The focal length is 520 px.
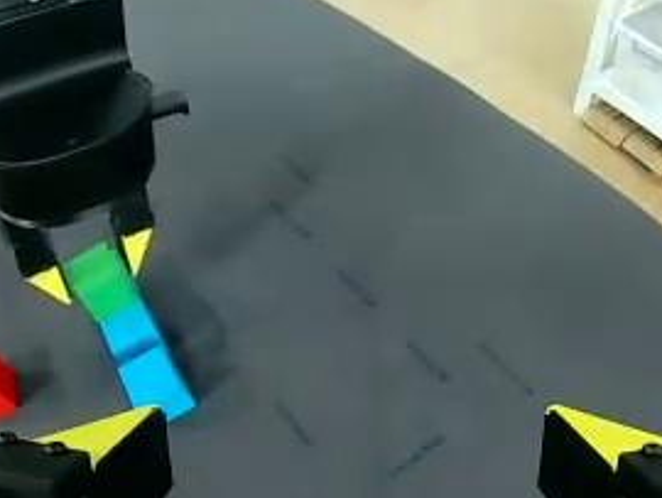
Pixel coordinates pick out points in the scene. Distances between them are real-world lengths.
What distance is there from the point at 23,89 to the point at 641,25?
5.133 ft

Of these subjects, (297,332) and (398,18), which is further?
(398,18)

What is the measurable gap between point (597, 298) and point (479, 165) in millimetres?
143

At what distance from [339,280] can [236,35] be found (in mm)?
360

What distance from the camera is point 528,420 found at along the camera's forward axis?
0.871 feet

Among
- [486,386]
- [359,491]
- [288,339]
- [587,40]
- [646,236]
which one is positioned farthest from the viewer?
[587,40]

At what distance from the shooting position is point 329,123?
1.439 ft

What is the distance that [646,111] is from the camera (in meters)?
1.283

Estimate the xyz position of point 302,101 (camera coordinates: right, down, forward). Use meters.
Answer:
(-0.027, -0.134, 0.462)

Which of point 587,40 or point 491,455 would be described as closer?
point 491,455

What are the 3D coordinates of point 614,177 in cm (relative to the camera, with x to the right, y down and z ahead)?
(82.9, -20.7, 135.5)

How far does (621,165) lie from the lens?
1381 millimetres

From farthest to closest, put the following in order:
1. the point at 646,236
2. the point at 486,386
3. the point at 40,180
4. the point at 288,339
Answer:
the point at 646,236, the point at 288,339, the point at 486,386, the point at 40,180

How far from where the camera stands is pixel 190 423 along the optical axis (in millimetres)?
282

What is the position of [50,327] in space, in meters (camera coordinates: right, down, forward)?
(-0.200, 0.056, 0.328)

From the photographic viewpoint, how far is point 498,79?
1.689 m

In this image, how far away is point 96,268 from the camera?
280 millimetres

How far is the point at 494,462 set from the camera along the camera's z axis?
253mm

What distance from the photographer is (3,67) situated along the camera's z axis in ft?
0.507

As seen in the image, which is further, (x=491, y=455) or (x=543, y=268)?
(x=543, y=268)

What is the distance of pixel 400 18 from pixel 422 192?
1.872m

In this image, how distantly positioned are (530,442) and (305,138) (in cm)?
29.4

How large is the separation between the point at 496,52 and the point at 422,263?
1.739 meters
